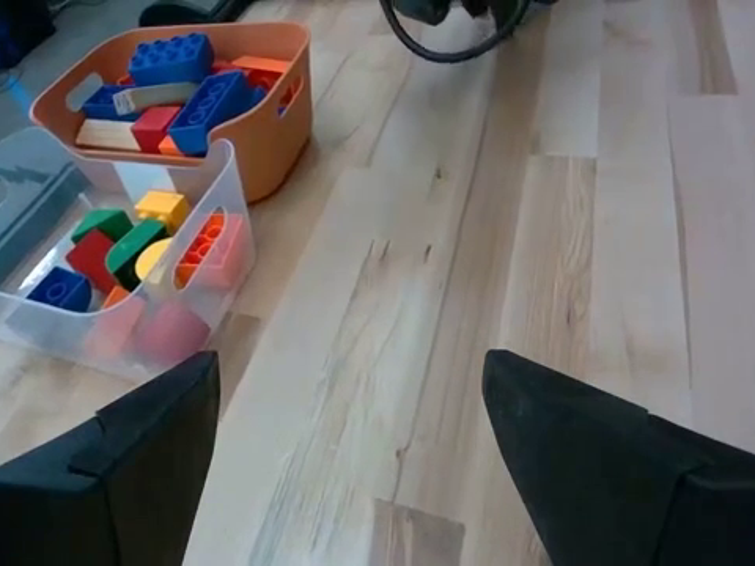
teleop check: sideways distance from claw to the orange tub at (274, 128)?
Left 3.2 centimeters
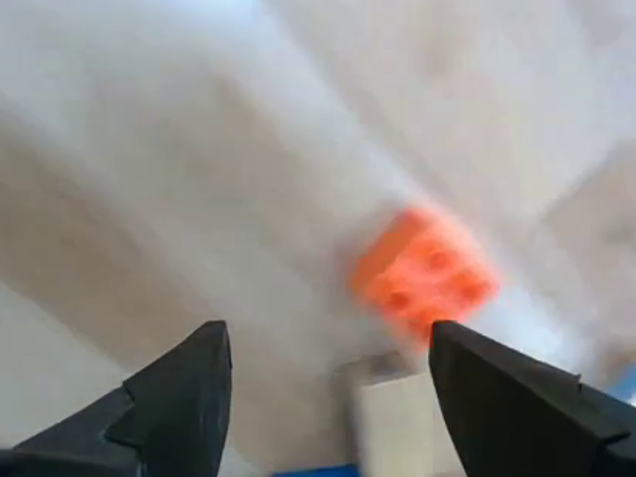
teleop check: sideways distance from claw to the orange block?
Right 2.9 centimeters
